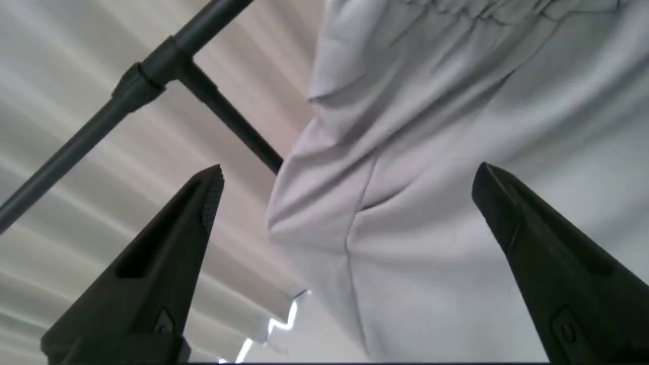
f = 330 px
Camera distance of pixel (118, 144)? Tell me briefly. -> Close to 3.4 feet.
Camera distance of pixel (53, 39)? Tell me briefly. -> Close to 2.8 feet.
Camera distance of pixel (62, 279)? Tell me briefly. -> Close to 4.1 feet.
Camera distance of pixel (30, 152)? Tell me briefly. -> Close to 3.3 feet.
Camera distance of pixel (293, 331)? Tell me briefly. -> Close to 5.1 feet.
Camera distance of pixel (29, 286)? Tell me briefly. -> Close to 4.0 feet.
